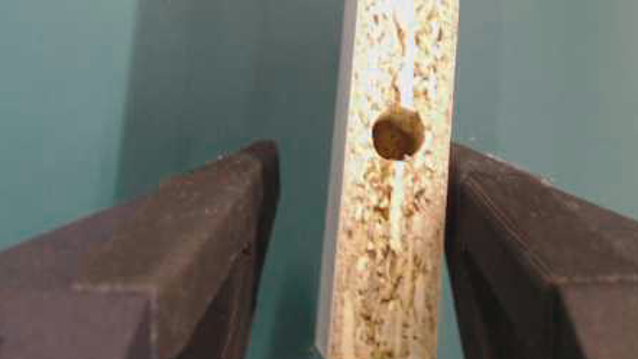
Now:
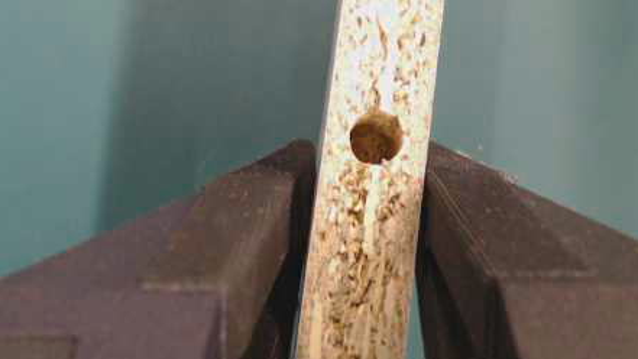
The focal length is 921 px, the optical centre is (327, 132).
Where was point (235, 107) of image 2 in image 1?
[243, 104]
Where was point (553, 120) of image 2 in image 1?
[556, 111]
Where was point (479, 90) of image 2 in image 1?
[483, 82]
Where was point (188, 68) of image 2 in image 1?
[197, 67]
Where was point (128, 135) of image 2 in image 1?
[138, 134]
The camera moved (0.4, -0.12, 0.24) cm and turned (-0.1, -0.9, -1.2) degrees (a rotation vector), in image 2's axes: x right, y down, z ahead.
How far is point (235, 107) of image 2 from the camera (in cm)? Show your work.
Same point in image 1: (243, 104)
Lens distortion: small
Without the rotation = (243, 104) rotated by (0.1, 0.9, 1.2) degrees = (258, 101)
Shift in x = 258 - 235 = 23 px
Pixels from centre = 258 - 327 = -69 px
Depth = (focal length × move right - pixels from centre × move ahead) / shift = (921 × 0.4 - (-69) × 0.24) / 23 = (368.4 - (-16.56)) / 23 = 384.96 / 23 = 16.7 cm
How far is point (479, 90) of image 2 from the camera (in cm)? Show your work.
Same point in image 1: (483, 82)
Lens distortion: small
Without the rotation = (483, 82) rotated by (0.1, 0.9, 1.2) degrees = (499, 84)
Shift in x = 499 - 479 = 20 px
Pixels from centre = 499 - 327 = 172 px
Depth = (focal length × move right - pixels from centre × move ahead) / shift = (921 × 0.4 - 172 × 0.24) / 20 = (368.4 - 41.28) / 20 = 327.12 / 20 = 16.4 cm
